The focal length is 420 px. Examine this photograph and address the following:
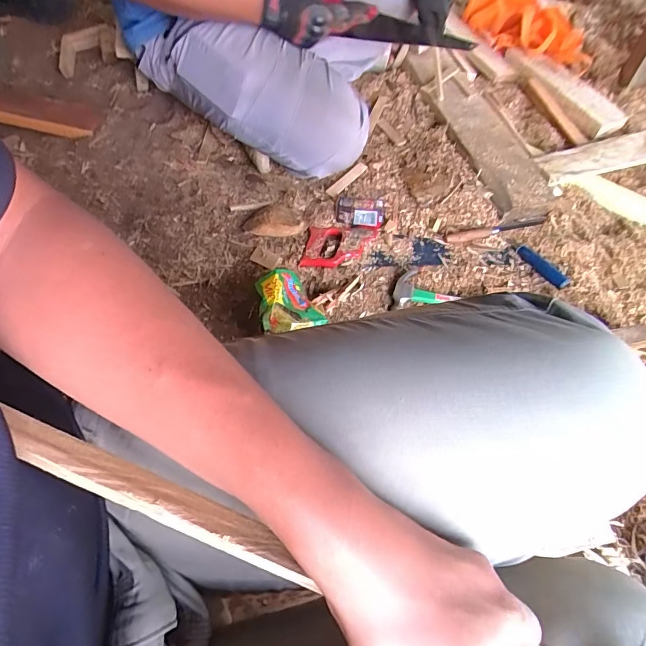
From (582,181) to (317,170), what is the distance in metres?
0.549

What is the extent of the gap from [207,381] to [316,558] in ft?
0.305

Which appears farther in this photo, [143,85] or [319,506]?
[143,85]

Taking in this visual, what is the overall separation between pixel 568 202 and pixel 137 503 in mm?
930

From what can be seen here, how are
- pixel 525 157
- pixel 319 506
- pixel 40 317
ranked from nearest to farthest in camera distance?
pixel 319 506 → pixel 40 317 → pixel 525 157

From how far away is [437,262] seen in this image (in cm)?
78.6

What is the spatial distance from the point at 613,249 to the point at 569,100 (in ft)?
1.469

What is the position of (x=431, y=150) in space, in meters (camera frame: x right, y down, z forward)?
(0.228, -0.362, 0.891)

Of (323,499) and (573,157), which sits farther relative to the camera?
(573,157)

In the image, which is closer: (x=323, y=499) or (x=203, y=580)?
(x=323, y=499)

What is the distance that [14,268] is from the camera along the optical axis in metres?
0.213

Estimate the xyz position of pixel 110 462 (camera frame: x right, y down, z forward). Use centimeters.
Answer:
(-11.5, 7.6, 23.1)

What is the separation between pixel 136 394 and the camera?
0.210m

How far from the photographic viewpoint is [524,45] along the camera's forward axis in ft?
3.500

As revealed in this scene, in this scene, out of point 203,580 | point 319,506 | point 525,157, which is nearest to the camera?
point 319,506

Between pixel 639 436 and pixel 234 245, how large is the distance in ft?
2.255

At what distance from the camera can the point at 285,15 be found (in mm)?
696

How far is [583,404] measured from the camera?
22.3cm

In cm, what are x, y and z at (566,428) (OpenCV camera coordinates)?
(12.7, 5.5, 22.2)

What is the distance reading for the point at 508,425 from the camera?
8.77 inches

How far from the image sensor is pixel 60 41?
1142mm

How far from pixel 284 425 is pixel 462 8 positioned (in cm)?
145.4

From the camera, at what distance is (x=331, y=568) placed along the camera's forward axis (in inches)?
7.10
